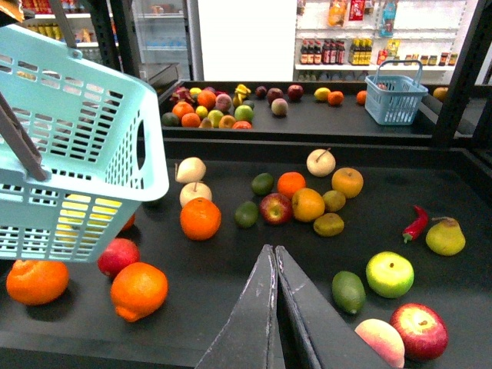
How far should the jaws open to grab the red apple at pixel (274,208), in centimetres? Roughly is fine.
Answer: 8
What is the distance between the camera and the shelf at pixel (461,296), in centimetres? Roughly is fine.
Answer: 59
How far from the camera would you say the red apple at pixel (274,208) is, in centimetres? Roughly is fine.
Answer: 76
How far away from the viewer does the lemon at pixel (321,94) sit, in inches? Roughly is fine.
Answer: 70
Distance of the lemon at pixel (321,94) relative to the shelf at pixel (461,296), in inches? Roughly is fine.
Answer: 56
